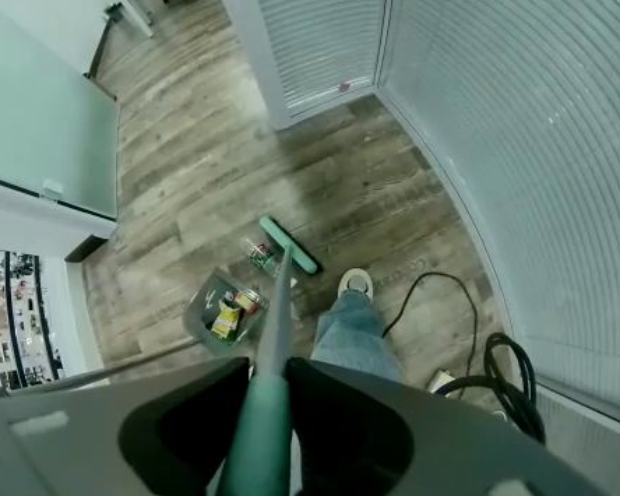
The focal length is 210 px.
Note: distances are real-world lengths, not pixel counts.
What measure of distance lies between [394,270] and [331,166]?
417 millimetres

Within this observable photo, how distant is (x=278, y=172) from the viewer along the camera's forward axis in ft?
2.483

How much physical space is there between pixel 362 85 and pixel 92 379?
1.188 meters

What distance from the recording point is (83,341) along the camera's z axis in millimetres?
606

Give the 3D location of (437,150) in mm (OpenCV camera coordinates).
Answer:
(464, -346, 687)

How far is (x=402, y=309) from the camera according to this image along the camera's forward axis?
0.655m

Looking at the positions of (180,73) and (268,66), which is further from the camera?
(180,73)

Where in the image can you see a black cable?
[496, 362]

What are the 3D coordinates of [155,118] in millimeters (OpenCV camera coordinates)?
(-811, -738, 866)

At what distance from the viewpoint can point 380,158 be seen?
748 millimetres

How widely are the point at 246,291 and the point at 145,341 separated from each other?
52.3cm

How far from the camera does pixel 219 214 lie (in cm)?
74.1

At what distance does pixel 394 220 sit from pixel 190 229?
0.749 metres

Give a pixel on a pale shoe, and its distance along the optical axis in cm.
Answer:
(355, 281), 66.6 cm

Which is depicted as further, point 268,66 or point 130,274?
point 130,274

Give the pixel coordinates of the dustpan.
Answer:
(218, 315)

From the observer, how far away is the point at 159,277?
71.1 cm

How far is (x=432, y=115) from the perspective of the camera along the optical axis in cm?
63.4

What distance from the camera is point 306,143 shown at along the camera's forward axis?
2.537ft

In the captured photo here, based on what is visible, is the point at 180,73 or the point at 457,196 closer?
the point at 457,196

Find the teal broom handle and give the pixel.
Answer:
(260, 410)
